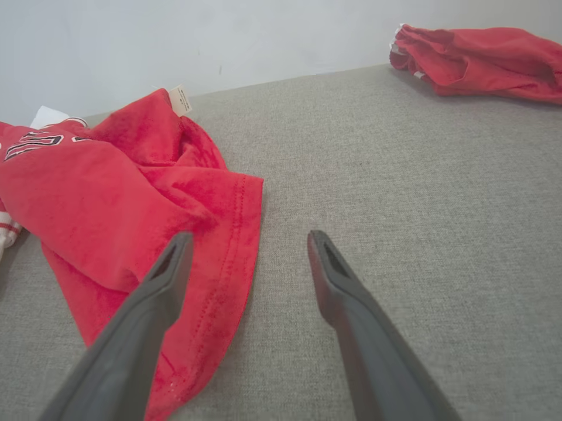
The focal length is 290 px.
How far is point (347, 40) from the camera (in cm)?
51.5
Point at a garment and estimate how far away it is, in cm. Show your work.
Location: (115, 185)
Edges: (57, 278), (235, 173)
Span in the image = sqrt((235 - 57)**2 + (278 - 173)**2) = 207 px
Real span ~ 13.2 cm
Distance from the camera = focal length * real span / span in the image = 290 * 13.2 / 207 = 18.5 cm
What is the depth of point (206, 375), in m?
0.130
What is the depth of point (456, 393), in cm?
11.4
